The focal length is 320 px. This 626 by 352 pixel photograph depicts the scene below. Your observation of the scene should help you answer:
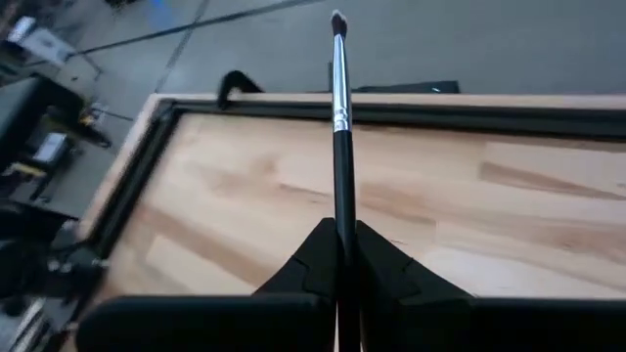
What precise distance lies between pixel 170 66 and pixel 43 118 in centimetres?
218.1

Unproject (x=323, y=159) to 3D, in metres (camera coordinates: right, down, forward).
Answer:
(0.013, -0.023, 0.402)

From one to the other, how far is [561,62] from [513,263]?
1247mm

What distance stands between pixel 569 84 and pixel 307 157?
1.16 m

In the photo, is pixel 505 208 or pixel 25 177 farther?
pixel 25 177

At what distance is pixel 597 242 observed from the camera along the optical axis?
0.774 feet

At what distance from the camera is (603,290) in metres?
0.22

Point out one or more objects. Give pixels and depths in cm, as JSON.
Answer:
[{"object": "thin dark-handled paintbrush", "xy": [340, 127], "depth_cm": 10.1}]

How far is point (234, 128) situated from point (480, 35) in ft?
4.26

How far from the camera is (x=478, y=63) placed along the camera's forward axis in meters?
1.31

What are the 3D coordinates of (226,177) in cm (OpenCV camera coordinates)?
(-13.3, 0.0, 48.8)

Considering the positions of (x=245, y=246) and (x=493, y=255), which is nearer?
(x=493, y=255)

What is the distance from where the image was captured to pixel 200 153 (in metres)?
0.55

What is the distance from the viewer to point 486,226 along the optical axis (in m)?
0.28

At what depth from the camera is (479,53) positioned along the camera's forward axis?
1322 mm

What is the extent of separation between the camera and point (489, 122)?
303 mm

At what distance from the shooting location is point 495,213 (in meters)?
0.28

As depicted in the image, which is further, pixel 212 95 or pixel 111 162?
pixel 111 162
